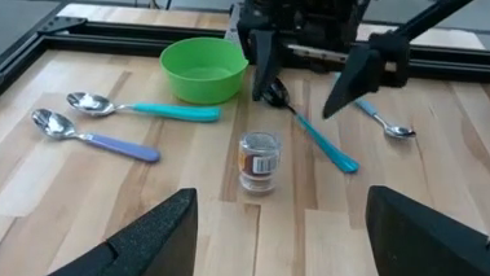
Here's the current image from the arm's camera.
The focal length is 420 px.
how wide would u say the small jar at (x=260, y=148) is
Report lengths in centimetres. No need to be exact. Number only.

4

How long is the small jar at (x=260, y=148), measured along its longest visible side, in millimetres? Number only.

63

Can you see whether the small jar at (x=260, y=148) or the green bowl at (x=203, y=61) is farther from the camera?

green bowl

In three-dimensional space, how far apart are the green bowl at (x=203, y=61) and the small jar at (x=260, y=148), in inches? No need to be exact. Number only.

10

